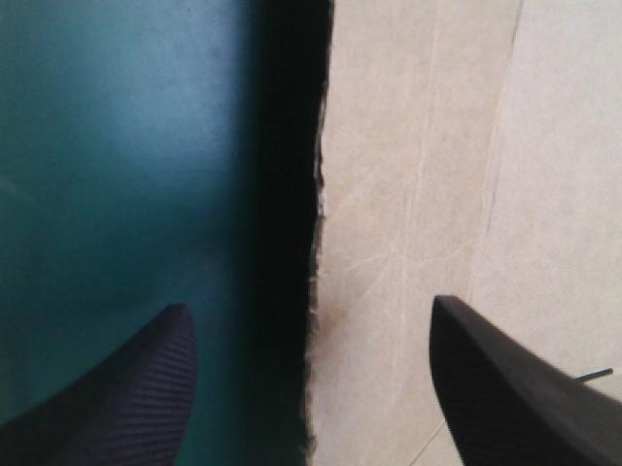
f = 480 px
The surface at (148,82) and the surface at (70,85) sit about 1.8 cm from each other.
The nearer to the camera, of the surface at (116,184) and the surface at (253,247), is the surface at (116,184).
The image puts the surface at (466,363) at a depth of 9.6 cm.
distance from the surface at (116,184) to the surface at (22,390) is roughly 6.3 cm
The scene depth at the surface at (211,148) is 13.8 cm.
A string stretched from the surface at (466,363) to the surface at (211,148) would measure 8.7 cm.
The estimated depth of the surface at (148,82) from the camera is 12.7 cm.
The scene depth at the surface at (22,390) is 13.4 cm.
